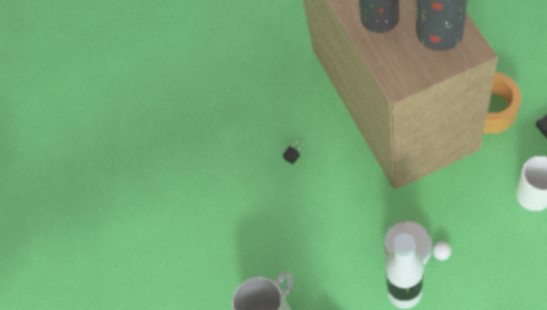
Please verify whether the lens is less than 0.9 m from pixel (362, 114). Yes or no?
No
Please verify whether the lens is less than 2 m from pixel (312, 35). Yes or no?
Yes
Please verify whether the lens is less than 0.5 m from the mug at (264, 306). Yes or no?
No
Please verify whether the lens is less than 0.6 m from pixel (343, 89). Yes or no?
No
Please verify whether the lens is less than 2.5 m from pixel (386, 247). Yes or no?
Yes
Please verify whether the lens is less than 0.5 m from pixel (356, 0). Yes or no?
No
